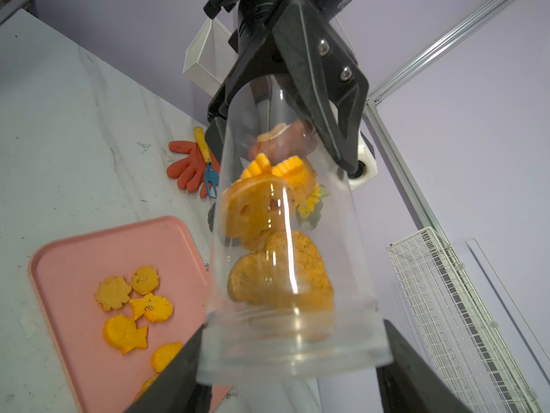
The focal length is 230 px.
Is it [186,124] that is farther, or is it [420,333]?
[186,124]

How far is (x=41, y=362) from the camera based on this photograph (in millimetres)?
287

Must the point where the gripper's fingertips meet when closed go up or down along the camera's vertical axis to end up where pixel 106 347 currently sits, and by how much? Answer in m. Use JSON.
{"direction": "down", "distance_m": 0.124}

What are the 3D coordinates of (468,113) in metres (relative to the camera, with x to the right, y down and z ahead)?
(0.479, -0.214, 0.528)

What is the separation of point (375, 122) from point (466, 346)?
1.848 ft

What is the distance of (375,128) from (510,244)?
423mm

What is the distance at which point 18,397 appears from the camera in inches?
10.48

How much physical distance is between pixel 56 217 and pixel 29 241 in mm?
41

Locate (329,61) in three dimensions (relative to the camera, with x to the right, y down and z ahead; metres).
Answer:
(0.031, -0.075, 0.125)

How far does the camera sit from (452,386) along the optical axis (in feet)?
1.327

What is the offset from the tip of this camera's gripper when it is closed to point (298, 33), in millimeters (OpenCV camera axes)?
(3, -125, 12)

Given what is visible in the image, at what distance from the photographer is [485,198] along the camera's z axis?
18.01 inches

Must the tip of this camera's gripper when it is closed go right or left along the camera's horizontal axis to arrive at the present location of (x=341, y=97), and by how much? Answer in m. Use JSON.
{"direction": "right", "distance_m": 0.033}

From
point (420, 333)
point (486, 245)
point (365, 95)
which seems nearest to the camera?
point (365, 95)

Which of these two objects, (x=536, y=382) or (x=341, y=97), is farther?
(x=536, y=382)

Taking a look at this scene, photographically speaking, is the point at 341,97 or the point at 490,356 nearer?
the point at 341,97

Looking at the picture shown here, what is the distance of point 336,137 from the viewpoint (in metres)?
0.101

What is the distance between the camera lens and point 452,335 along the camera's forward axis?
42.8 centimetres

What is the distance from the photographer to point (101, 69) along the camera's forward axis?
20.79 inches

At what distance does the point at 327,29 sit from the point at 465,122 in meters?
0.611

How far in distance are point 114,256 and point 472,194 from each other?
696 millimetres

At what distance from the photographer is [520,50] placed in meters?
0.487

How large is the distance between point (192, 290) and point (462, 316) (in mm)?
517

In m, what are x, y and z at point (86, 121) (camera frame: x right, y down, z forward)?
(-0.344, -0.147, 0.451)

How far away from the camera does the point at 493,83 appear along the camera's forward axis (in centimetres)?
50.9

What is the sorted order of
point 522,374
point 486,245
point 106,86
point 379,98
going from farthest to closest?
point 379,98
point 106,86
point 486,245
point 522,374

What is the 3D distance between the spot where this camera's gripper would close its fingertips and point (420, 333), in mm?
531
